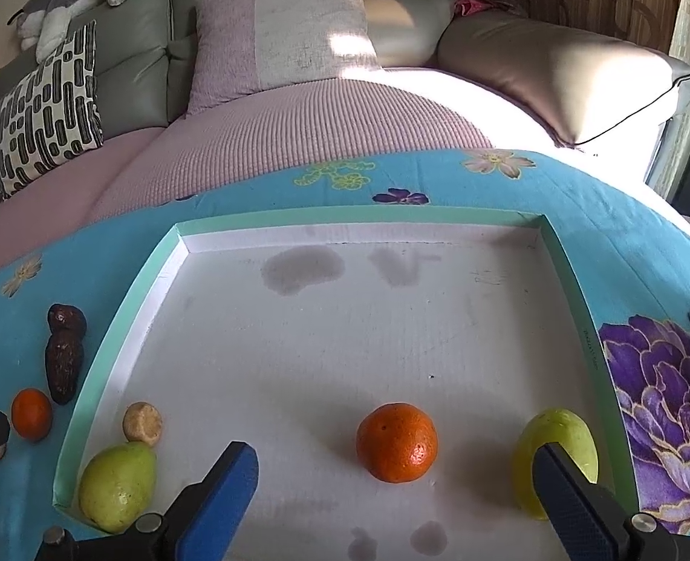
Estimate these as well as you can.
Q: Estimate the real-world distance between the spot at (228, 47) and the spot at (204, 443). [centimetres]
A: 77.0 centimetres.
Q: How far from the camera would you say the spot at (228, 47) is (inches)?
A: 25.4 inches.
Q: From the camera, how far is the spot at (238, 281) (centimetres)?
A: 26.6 centimetres.
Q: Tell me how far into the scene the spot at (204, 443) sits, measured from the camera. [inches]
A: 7.0 inches.
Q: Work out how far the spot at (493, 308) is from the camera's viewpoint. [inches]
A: 8.6 inches.
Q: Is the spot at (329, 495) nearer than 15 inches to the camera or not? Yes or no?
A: Yes.
